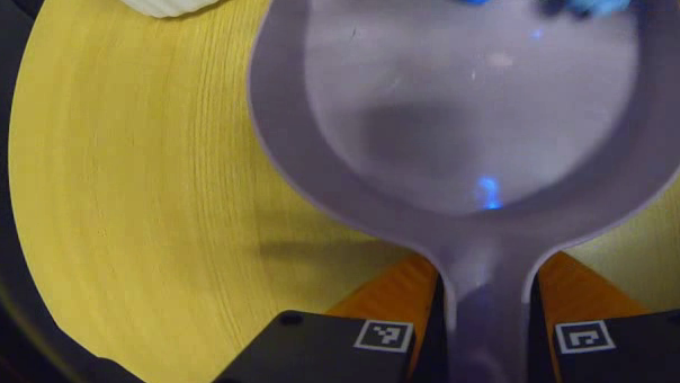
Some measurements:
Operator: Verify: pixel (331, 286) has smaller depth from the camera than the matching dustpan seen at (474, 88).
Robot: Nope.
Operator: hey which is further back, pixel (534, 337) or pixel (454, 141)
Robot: pixel (454, 141)
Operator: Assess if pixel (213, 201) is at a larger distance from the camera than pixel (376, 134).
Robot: Yep.
